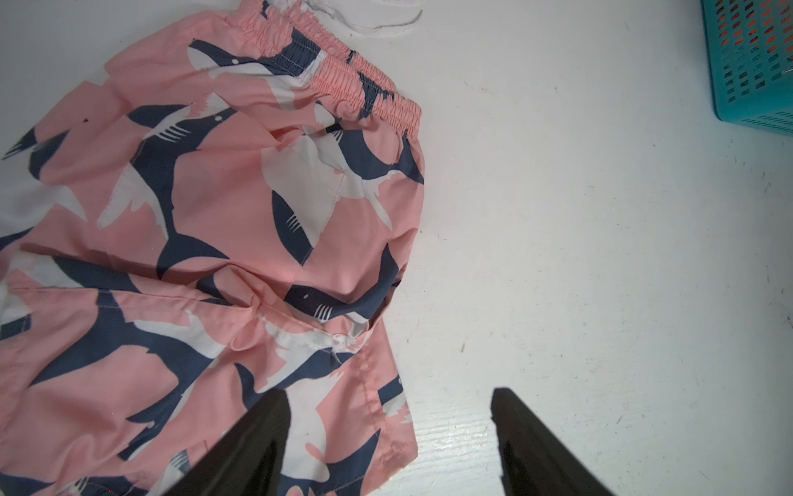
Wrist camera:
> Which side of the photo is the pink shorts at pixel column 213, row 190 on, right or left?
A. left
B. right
A
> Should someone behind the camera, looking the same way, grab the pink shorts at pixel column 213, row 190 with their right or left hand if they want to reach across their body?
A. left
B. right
B
